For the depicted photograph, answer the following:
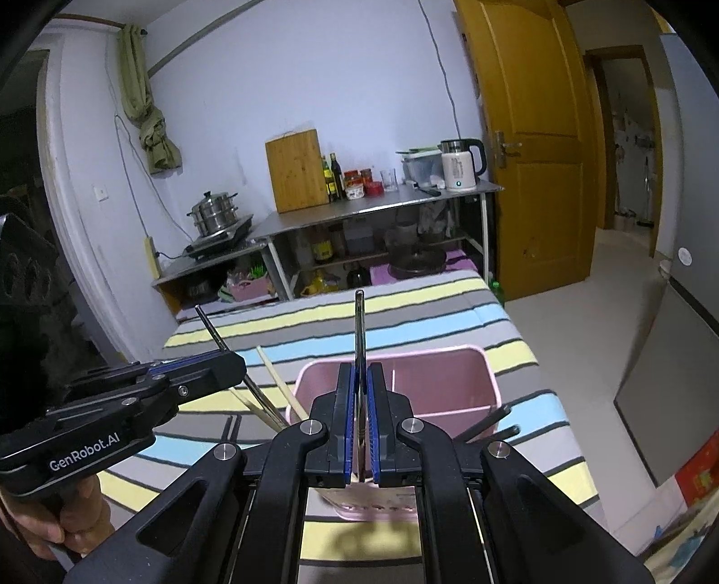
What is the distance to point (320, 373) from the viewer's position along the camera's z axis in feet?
0.755

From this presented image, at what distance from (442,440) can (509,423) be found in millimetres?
259

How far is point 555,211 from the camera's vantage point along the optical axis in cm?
126.9

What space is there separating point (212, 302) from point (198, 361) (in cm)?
147.2

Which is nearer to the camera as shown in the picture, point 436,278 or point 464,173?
point 436,278

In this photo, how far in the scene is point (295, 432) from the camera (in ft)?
0.240

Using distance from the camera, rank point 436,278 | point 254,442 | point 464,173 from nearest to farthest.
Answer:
point 254,442 → point 436,278 → point 464,173

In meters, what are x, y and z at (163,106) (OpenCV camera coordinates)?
(-1.261, -1.220, 1.154)

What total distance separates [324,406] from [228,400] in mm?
384

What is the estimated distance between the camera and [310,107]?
131.1 cm

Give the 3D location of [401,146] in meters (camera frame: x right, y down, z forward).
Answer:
(0.244, -0.837, 1.432)

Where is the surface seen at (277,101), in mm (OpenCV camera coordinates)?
(-465, -1101, 1280)

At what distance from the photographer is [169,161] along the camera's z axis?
1.304 metres

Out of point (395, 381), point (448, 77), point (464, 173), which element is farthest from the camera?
point (448, 77)

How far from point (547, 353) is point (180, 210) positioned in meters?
2.325

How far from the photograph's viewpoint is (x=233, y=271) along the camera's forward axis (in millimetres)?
1338

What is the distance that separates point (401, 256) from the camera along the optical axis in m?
1.438

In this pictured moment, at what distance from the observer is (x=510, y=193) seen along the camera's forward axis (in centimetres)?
121.8

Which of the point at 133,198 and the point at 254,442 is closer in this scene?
the point at 254,442

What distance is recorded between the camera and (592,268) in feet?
5.248

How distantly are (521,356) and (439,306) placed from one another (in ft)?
0.612

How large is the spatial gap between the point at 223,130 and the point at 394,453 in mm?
1822
